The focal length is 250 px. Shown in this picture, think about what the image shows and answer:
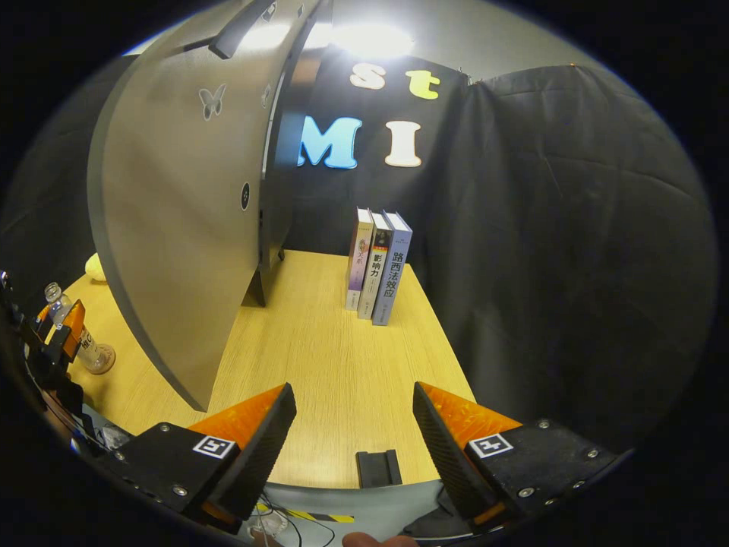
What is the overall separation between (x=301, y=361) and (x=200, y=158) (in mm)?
419

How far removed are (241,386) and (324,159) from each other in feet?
3.254

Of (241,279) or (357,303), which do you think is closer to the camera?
(241,279)

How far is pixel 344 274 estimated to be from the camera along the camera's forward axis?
751mm

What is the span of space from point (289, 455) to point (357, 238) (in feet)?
1.546

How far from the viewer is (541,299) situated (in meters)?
0.626

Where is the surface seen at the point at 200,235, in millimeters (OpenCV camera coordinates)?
(-158, -43, 194)

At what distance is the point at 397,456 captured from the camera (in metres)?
0.274

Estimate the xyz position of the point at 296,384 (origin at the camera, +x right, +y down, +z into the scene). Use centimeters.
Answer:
(-12.1, 22.6, 38.5)

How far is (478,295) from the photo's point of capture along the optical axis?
2.879 ft

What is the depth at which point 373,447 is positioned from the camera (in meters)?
0.288

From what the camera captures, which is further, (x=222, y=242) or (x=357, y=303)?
(x=357, y=303)

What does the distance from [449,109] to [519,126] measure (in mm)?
473

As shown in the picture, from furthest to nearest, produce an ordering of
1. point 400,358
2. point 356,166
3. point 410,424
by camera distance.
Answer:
1. point 356,166
2. point 400,358
3. point 410,424

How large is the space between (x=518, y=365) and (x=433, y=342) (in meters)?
0.431

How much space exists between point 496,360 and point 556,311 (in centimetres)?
31.5

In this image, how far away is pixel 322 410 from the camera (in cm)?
34.3

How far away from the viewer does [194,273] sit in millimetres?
191

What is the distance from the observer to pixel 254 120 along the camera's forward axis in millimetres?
248

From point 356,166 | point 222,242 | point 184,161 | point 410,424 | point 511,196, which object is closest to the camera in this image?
point 184,161

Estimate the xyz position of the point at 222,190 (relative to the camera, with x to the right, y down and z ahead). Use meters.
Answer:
(-0.157, -0.107, 0.222)

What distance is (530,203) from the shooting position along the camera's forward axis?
0.674m

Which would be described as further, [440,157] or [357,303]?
[440,157]
